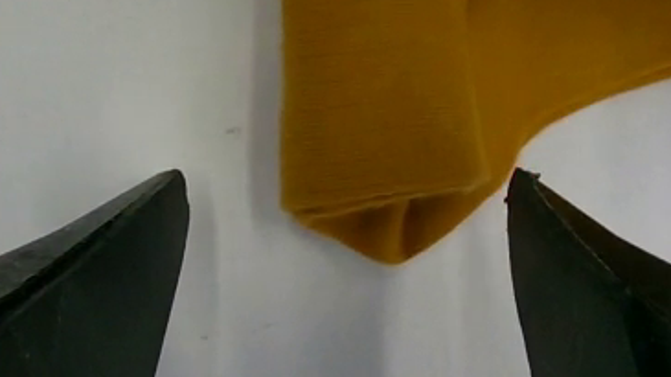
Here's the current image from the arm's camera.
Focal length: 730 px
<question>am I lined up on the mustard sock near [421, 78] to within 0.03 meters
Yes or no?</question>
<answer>yes</answer>
